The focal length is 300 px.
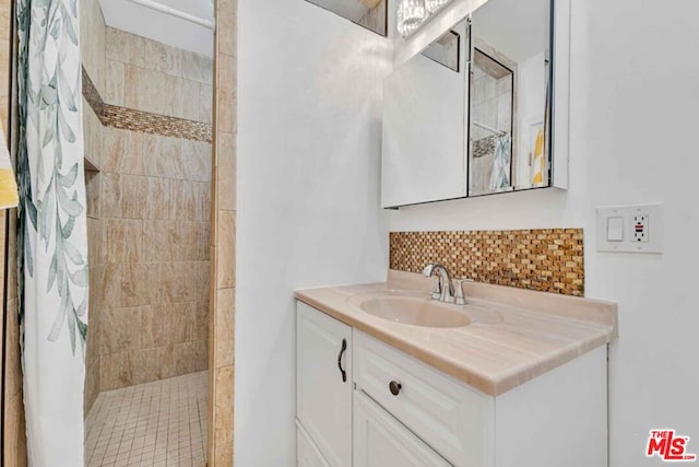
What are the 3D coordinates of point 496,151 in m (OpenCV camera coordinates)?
(0.53, -0.30, 1.07)

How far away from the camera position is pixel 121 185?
2.14 m

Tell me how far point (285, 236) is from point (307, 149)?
41cm

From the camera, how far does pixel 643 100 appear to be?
0.77 metres

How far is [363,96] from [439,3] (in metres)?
0.50

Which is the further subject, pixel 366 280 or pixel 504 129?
pixel 366 280

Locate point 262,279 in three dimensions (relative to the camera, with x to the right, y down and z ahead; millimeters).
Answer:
(-368, 194, 1253)

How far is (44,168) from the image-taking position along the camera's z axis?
0.89m

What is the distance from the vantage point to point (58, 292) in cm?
91

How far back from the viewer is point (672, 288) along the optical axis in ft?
2.36

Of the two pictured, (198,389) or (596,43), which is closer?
(596,43)

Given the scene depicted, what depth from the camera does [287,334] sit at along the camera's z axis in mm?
1314

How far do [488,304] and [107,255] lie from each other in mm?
2451

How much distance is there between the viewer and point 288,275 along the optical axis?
1.31 meters

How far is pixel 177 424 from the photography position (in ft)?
5.59

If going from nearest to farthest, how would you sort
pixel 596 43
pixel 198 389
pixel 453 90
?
1. pixel 596 43
2. pixel 453 90
3. pixel 198 389

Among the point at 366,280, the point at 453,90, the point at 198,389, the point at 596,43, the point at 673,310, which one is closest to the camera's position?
the point at 673,310

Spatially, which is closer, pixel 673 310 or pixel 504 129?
pixel 673 310

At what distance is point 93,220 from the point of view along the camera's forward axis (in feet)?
6.24

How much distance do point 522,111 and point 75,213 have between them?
59.0 inches

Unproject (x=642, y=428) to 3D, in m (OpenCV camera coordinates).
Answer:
(0.75, 0.50, 0.76)

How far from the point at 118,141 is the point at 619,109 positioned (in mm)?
2757

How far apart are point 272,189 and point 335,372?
77 cm
